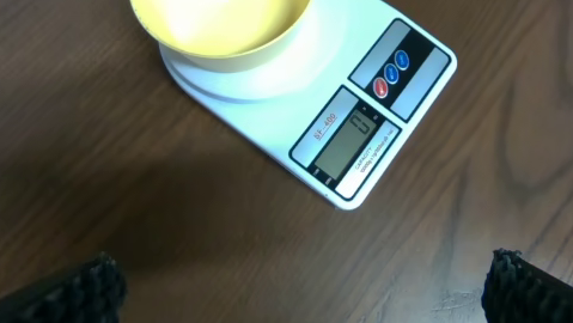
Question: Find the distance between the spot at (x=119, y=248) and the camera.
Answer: 0.283 m

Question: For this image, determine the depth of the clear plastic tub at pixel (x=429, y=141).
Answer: not visible

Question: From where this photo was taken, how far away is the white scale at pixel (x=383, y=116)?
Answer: 0.280 m

